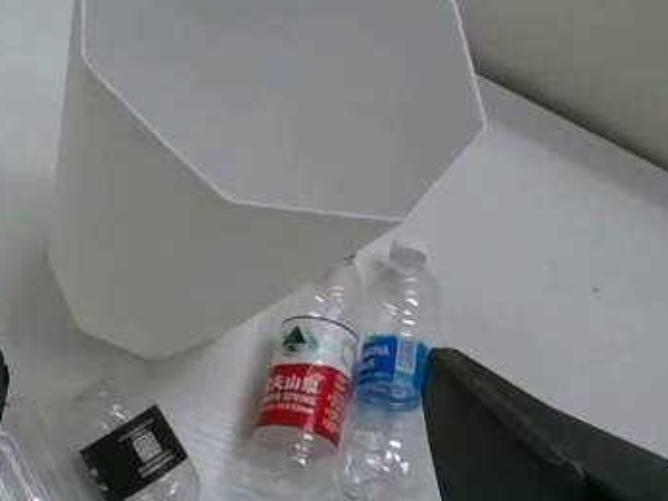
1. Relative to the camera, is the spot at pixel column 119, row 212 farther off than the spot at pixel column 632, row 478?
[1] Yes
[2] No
[1] Yes
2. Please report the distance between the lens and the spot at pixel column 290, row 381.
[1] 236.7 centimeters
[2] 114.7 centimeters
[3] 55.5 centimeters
[3] 55.5 centimeters
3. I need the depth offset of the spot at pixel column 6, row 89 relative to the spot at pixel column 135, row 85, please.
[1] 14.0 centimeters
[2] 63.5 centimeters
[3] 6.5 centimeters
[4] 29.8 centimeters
[1] 14.0 centimeters
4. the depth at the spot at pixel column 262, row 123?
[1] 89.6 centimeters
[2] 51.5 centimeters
[2] 51.5 centimeters
